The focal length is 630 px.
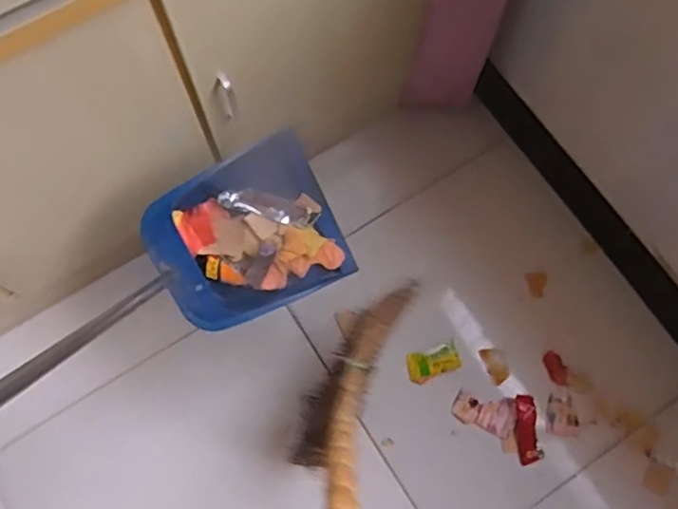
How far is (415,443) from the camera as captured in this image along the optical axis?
3.870ft

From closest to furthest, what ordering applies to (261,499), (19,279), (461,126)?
(19,279) < (261,499) < (461,126)

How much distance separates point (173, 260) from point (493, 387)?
2.173 ft

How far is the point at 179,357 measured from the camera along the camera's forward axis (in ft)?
4.01

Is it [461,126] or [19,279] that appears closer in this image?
[19,279]

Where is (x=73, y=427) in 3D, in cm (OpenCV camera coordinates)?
(-49.9, 32.6, 118.2)

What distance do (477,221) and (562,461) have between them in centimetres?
47.8

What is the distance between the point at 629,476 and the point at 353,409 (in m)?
0.61

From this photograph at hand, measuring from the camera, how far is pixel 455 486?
115.3 cm

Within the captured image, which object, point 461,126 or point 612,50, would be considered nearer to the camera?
point 612,50

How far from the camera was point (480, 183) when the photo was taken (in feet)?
4.18

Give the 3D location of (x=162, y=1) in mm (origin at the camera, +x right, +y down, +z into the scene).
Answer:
(-195, -281, 697)

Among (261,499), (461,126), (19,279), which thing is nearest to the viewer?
(19,279)

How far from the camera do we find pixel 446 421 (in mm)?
1186

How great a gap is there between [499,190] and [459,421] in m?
0.46

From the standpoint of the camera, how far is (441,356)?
3.907 ft

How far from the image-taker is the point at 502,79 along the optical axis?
130.7cm

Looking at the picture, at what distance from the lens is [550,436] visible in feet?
3.85

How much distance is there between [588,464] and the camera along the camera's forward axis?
45.86 inches

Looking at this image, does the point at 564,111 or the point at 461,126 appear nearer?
the point at 564,111

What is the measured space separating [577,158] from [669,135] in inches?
7.24

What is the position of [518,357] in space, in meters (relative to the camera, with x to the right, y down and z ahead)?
(0.349, 0.200, 1.219)

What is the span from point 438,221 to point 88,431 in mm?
790
